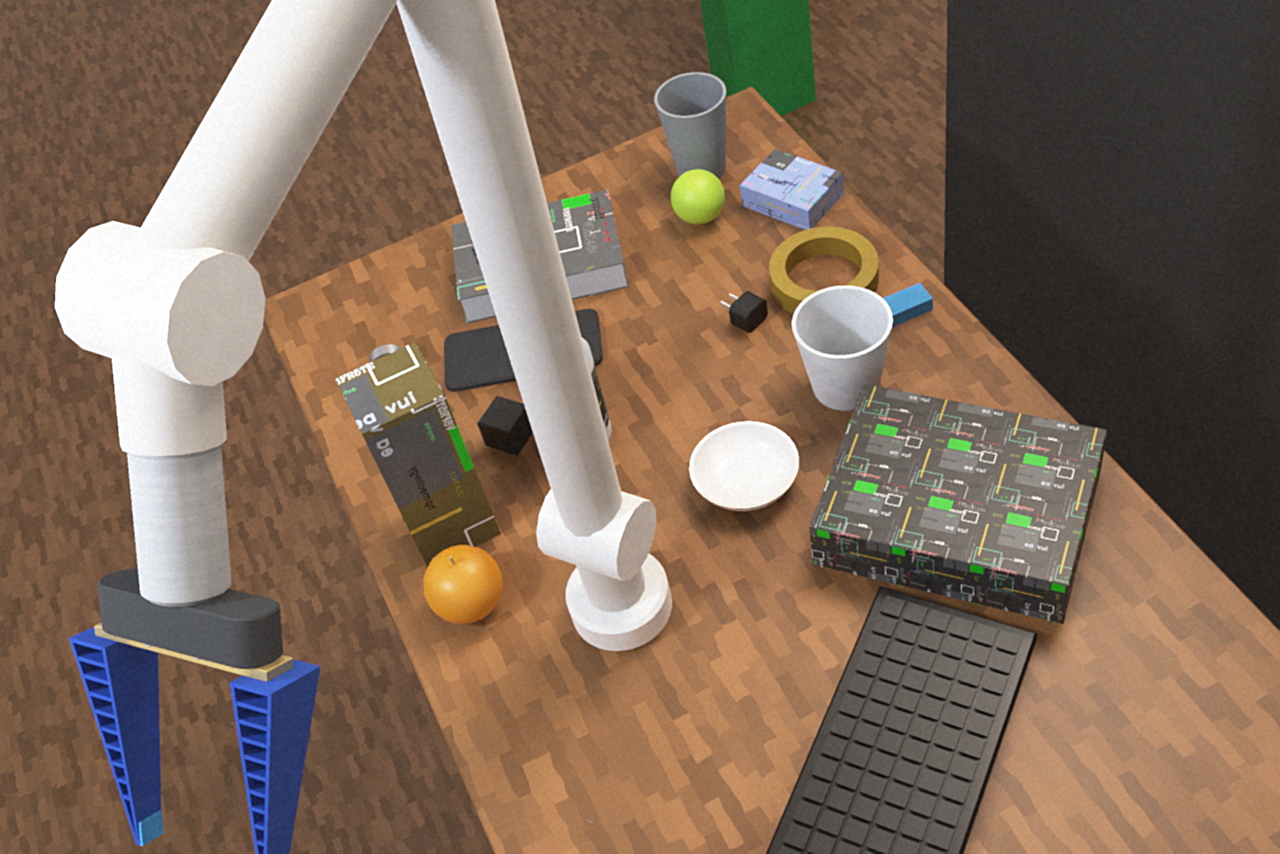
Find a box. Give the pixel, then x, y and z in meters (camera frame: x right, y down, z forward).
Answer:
(960,501), at (0.261, 0.061, 1.134)

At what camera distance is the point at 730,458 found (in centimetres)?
126.6

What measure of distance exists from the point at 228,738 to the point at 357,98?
1535 mm

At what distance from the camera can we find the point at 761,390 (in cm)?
131.8

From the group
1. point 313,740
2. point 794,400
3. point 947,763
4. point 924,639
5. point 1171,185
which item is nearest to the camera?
point 947,763

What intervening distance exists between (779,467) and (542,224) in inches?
18.56

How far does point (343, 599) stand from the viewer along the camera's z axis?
2.190 meters

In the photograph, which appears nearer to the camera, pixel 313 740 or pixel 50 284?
pixel 313 740

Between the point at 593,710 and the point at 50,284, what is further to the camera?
the point at 50,284

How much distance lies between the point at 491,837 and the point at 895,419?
1.578ft

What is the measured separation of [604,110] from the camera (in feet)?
9.448

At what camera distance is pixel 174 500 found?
67.9 centimetres

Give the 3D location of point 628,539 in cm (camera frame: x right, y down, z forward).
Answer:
(-0.9, 8.6, 106.6)

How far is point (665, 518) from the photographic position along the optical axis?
4.070 ft

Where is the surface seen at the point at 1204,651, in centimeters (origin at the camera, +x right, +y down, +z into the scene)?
(43.7, 17.4, 107.8)

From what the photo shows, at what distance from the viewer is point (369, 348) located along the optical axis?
1.438m

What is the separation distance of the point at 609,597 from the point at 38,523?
1.621 meters

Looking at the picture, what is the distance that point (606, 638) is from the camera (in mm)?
1143
